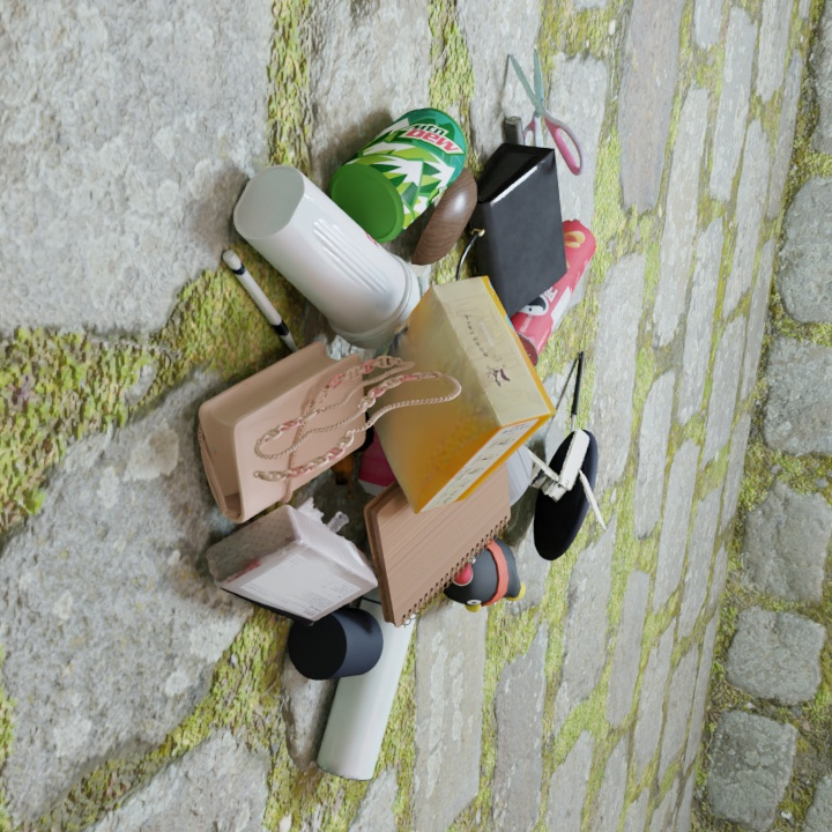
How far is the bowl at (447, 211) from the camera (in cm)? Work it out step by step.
Opposite edges: (470, 170), (423, 265)
Real span across the view ≈ 11.3 cm
Apparent span = sqrt((470 - 423)^2 + (265 - 170)^2) = 106 px
Focal length ≈ 1060 px
Depth = focal length * real span / apparent span = 1060 * 11.3 / 106 = 113.0 cm
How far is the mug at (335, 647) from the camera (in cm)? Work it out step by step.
Opposite edges: (286, 644), (383, 644)
Real span across the view ≈ 10.2 cm
Apparent span = 383 - 286 = 97 px
Depth = focal length * real span / apparent span = 1060 * 10.2 / 97 = 111.5 cm
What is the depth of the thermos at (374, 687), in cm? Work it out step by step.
Opposite edges: (380, 604), (334, 775)
Real span across the view ≈ 19.9 cm
Apparent span = sqrt((380 - 334)^2 + (775 - 604)^2) = 177 px
Depth = focal length * real span / apparent span = 1060 * 19.9 / 177 = 119.2 cm
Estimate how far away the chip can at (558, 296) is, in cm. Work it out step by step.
Opposite edges: (590, 229), (524, 348)
Real span across the view ≈ 18.2 cm
Apparent span = sqrt((590 - 524)^2 + (348 - 229)^2) = 136 px
Depth = focal length * real span / apparent span = 1060 * 18.2 / 136 = 141.9 cm
